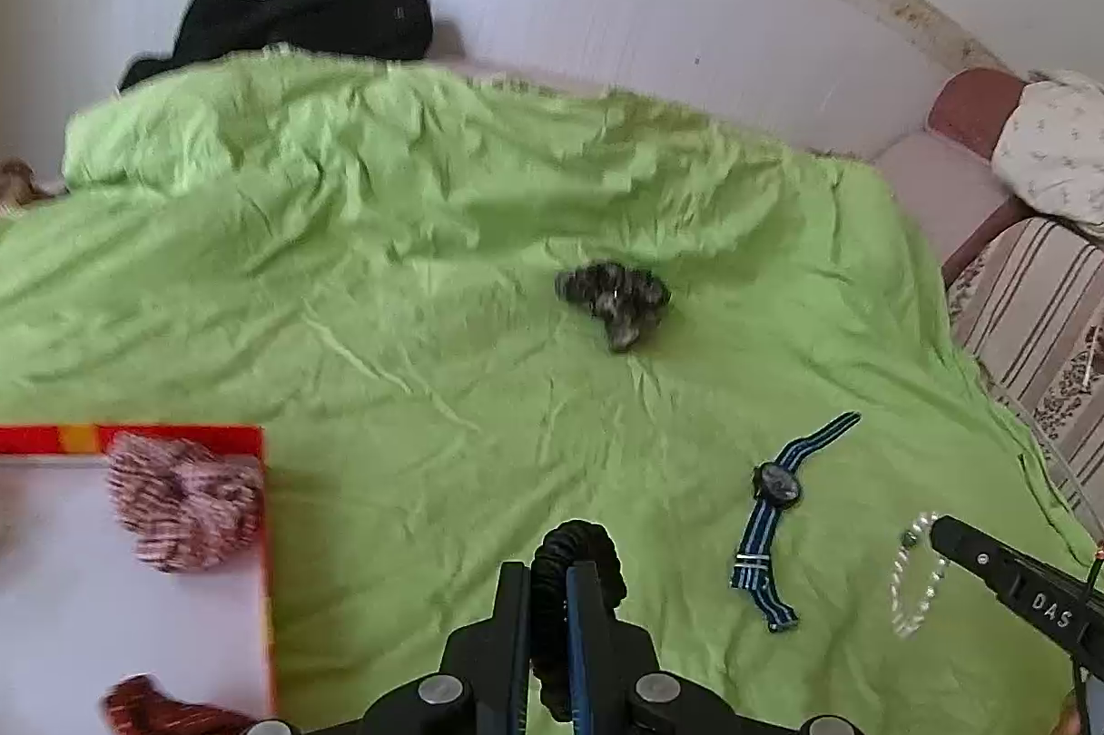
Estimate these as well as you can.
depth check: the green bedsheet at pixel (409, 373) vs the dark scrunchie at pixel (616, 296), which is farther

the dark scrunchie

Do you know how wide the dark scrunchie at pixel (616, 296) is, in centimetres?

8.4 centimetres

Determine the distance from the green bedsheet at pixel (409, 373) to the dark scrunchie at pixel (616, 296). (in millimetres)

185 millimetres

